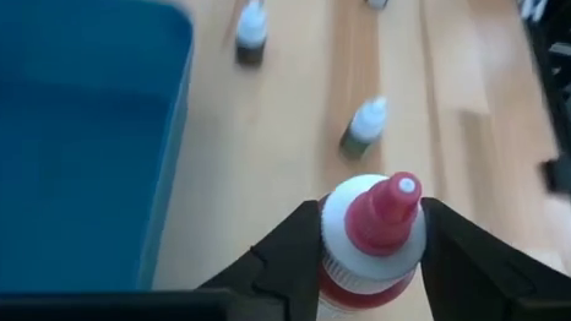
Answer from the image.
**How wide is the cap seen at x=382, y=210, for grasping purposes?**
Somewhere near 14mm.

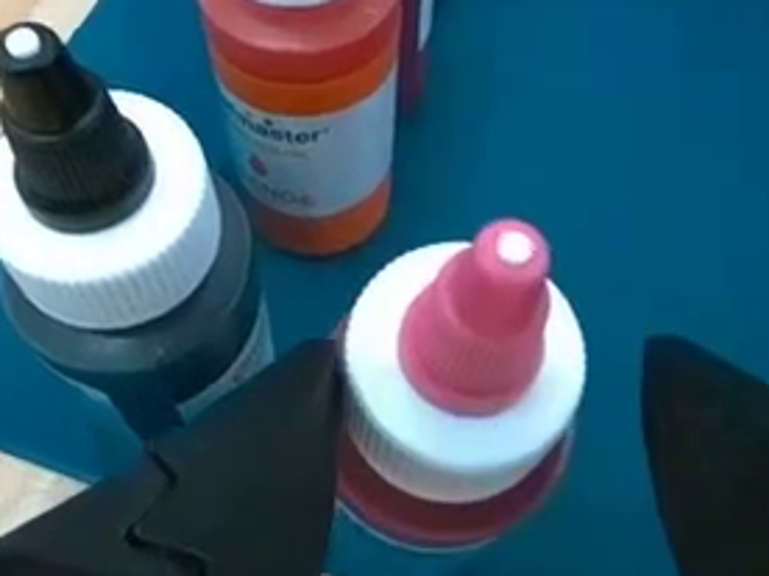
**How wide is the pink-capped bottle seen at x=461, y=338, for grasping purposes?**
Somewhere near 26mm.

